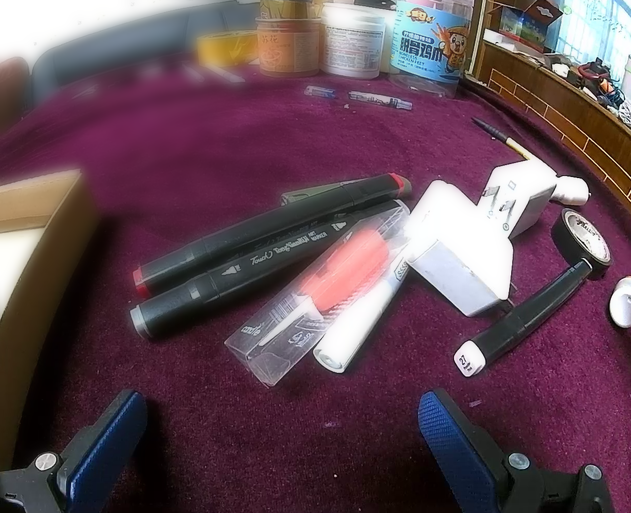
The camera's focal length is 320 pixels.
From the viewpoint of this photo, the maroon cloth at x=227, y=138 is 23 centimetres away.
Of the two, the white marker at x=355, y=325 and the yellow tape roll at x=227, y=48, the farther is the yellow tape roll.
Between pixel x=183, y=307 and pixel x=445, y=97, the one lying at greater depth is pixel x=445, y=97.
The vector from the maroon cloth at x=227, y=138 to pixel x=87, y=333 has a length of 18 centimetres.
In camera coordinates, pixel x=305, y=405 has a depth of 10 centimetres.
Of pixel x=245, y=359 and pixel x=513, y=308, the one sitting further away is pixel x=513, y=308.
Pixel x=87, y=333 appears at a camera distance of 11 centimetres.
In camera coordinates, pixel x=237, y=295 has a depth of 12 centimetres.
